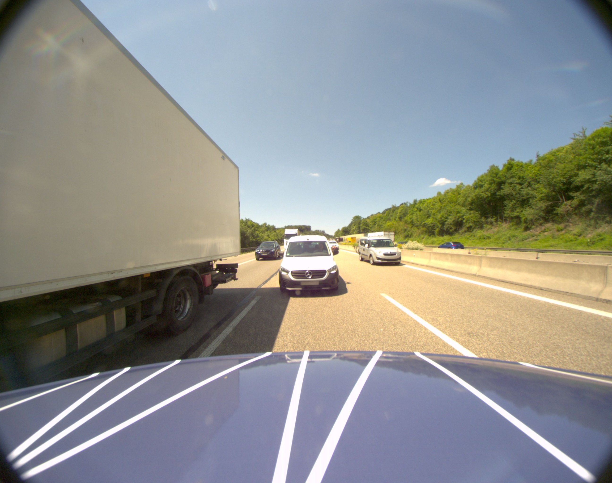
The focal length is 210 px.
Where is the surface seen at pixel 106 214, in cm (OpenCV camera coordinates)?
(-220, -33, 235)

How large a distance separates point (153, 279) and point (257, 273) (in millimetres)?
8853

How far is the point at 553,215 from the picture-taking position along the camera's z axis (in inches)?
1298

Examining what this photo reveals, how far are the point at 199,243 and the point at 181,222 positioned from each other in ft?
2.35

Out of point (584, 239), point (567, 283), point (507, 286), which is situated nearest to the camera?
point (567, 283)

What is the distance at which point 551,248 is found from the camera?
86.6 feet

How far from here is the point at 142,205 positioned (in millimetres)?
2871

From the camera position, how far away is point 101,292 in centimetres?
228

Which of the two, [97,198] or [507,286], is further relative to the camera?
[507,286]

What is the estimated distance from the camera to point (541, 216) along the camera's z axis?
33.5 meters

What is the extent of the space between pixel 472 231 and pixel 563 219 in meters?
16.0

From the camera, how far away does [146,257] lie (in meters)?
2.92

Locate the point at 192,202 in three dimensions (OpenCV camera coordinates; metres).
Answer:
(-2.19, -0.79, 4.10)

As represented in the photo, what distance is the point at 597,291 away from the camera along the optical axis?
4.96 m

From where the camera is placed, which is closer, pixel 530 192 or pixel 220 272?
pixel 220 272

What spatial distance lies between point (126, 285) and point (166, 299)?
0.89 metres

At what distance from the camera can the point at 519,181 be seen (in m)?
37.4

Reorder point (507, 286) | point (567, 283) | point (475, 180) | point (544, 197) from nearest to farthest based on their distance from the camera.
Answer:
point (567, 283) < point (507, 286) < point (544, 197) < point (475, 180)

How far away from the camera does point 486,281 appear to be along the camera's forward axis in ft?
25.9

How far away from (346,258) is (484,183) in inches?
1718

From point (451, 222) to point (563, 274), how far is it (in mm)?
52976

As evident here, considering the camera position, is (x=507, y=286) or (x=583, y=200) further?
(x=583, y=200)

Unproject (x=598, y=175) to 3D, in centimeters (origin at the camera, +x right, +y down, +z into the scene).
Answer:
(3396, -797, 2506)
